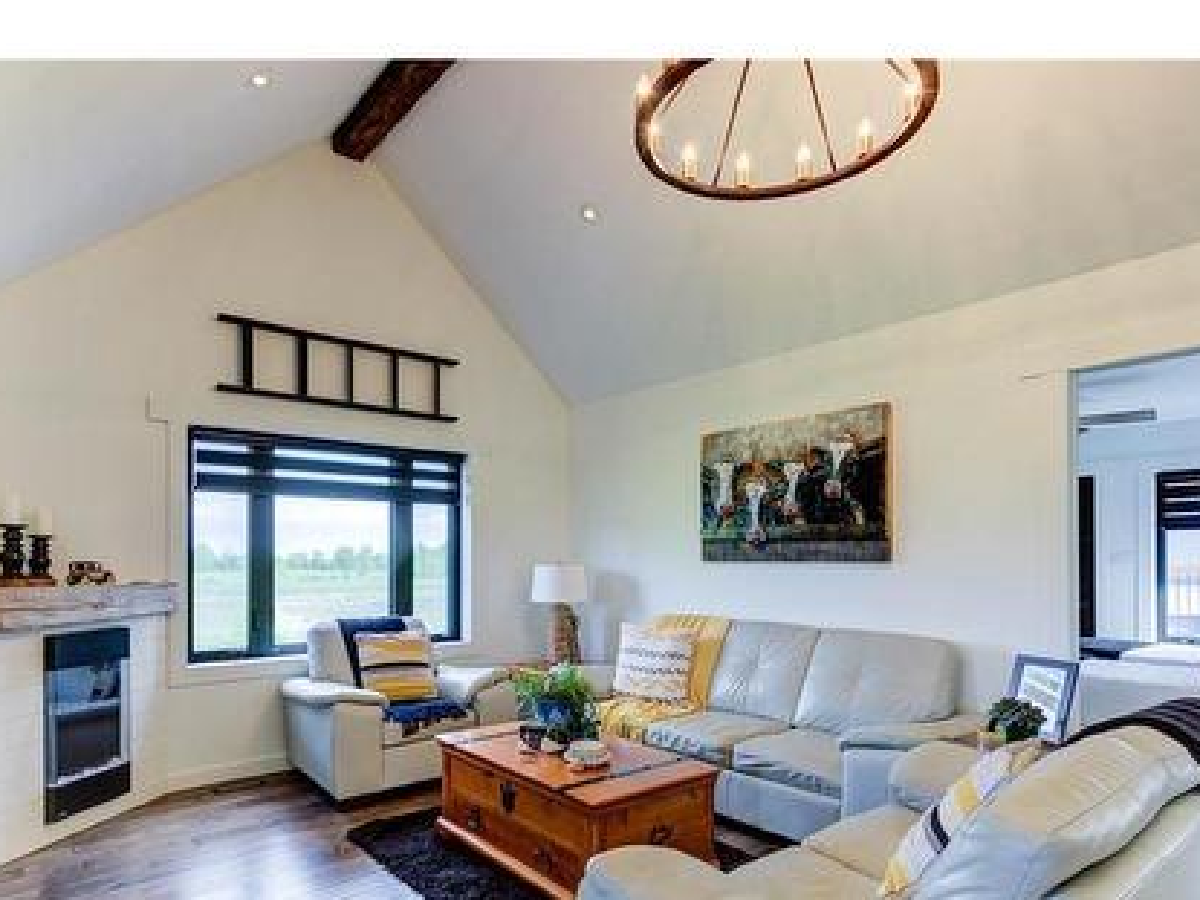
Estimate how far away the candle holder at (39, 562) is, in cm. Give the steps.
Edge pixels: (39, 534), (41, 584)
Real size ≈ 23.3 cm
Size in the image = sqrt((41 - 39)^2 + (584 - 534)^2) = 50 px
Focal length ≈ 730 px
Distance = focal length * real size / size in the image = 730 * 23.3 / 50 = 340.2 cm
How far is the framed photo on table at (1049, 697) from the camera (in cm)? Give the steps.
Edge pixels: (1044, 656), (1044, 739)
Real size ≈ 32.6 cm
Size in the image = 739 - 656 = 83 px
Distance = focal length * real size / size in the image = 730 * 32.6 / 83 = 286.7 cm
